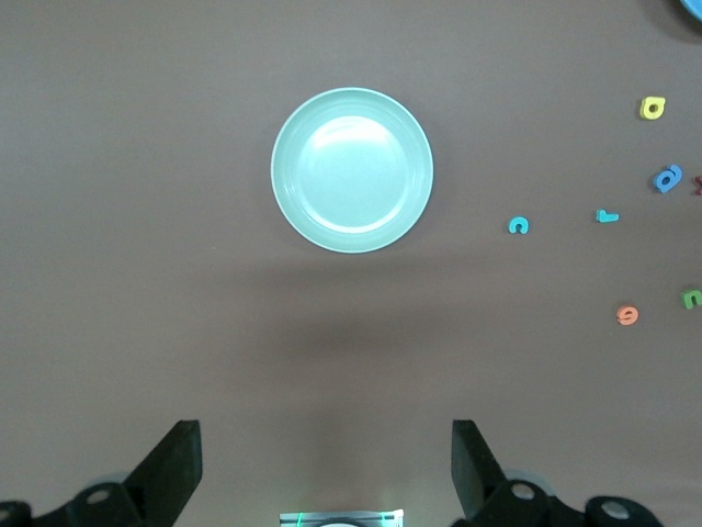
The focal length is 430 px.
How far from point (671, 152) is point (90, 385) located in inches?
33.46

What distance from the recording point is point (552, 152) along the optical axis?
1.753 feet

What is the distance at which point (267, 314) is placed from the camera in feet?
1.92

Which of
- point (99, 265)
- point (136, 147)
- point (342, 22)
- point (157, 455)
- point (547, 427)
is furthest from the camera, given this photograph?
point (547, 427)

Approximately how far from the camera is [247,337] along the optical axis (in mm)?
592

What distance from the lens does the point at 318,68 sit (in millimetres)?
512

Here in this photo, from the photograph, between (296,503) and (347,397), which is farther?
(296,503)

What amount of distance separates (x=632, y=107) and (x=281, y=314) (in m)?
0.52

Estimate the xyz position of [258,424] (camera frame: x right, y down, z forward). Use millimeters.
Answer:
(-141, 229, 623)

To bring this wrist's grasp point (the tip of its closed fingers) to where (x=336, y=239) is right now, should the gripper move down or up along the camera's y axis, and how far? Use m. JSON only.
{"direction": "up", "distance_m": 0.099}

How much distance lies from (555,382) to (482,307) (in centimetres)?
16.0

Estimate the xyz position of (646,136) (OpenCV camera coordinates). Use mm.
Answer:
(367, -165, 529)

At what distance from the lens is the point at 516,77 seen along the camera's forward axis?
1.687 feet

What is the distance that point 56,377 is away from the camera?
0.61 meters

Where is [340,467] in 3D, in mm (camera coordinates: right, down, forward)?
(-21, 300, 639)

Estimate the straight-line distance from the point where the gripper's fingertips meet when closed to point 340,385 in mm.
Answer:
457

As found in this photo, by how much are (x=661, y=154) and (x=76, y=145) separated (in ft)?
2.44

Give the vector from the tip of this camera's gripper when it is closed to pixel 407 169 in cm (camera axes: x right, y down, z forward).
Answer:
(7.7, -18.5, 36.6)

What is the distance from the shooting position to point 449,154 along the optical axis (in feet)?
1.76

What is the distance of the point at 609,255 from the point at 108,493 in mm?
615

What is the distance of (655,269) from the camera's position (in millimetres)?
568

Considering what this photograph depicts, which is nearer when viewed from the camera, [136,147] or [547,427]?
[136,147]

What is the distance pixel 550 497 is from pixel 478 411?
0.55m

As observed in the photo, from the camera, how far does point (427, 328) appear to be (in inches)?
23.17

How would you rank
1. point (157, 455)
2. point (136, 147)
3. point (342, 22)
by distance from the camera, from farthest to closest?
point (136, 147), point (342, 22), point (157, 455)

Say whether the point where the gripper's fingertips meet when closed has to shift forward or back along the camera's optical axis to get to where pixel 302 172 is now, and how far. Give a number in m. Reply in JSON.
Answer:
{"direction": "forward", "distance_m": 0.370}

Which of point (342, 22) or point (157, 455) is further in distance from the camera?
point (342, 22)
